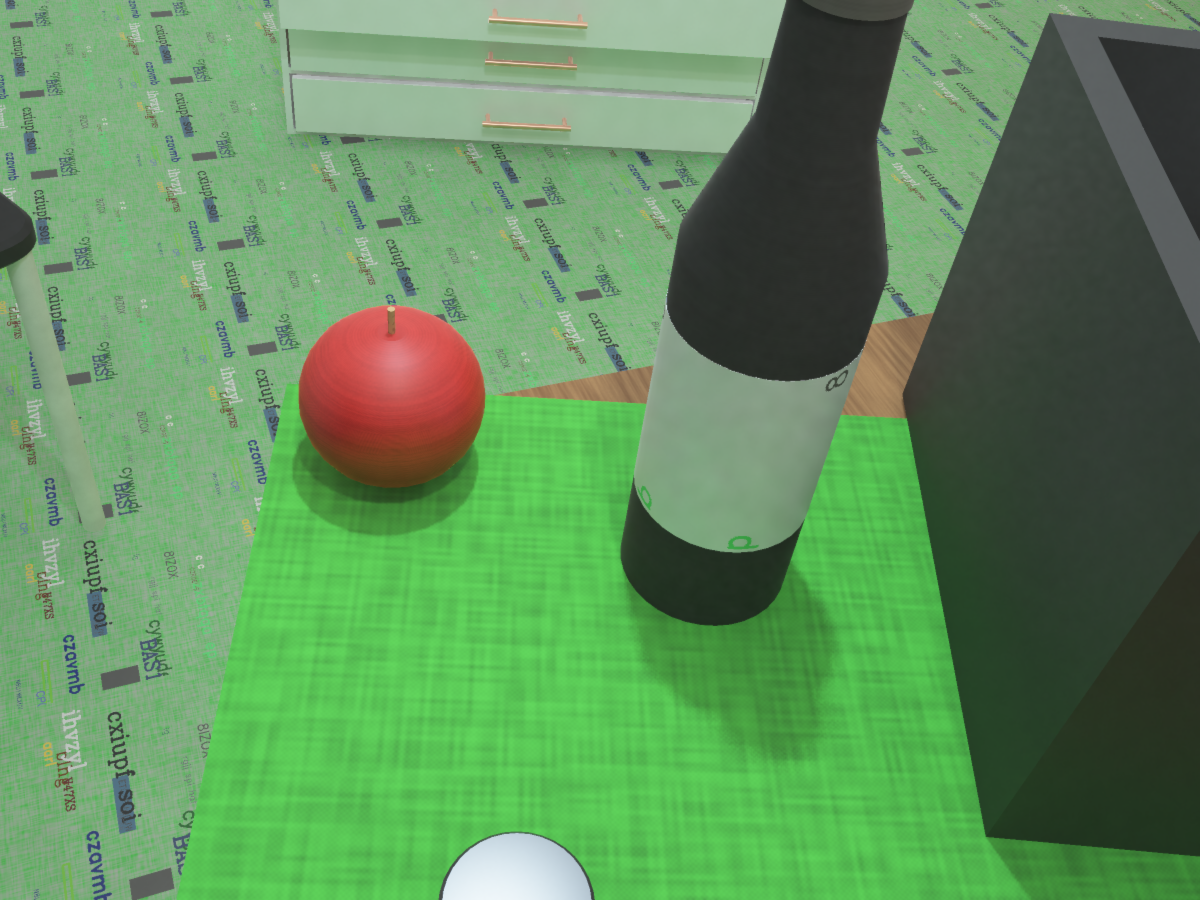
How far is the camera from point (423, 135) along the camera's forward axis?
7.389 ft

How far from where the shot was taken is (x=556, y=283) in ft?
6.635

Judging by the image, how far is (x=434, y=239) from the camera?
6.790 ft

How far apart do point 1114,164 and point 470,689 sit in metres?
0.247

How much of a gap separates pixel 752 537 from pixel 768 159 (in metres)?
0.129

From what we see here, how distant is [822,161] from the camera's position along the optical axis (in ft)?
1.015

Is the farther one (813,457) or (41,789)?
(41,789)

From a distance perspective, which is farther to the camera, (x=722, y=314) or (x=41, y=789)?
(x=41, y=789)

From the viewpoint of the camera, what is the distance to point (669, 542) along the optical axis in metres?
0.404

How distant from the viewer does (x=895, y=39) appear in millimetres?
293

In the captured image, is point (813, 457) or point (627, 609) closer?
point (813, 457)

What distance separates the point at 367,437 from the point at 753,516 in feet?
0.432

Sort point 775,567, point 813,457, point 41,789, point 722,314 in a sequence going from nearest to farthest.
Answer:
point 722,314, point 813,457, point 775,567, point 41,789

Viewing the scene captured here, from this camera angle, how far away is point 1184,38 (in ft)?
1.302

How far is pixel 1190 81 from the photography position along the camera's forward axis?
401 mm

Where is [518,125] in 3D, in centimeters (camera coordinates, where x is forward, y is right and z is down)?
(221.3, -14.6, -58.1)

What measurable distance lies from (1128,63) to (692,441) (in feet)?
0.620

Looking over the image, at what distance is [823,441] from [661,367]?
0.054m

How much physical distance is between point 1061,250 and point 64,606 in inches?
54.67

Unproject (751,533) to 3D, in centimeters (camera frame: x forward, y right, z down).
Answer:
(39.2, 4.8, 2.6)

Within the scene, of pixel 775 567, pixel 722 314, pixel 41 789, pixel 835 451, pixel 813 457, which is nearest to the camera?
pixel 722 314

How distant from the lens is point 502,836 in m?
0.297

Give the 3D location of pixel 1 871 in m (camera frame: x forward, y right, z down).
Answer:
(1.260, -0.610, 0.430)
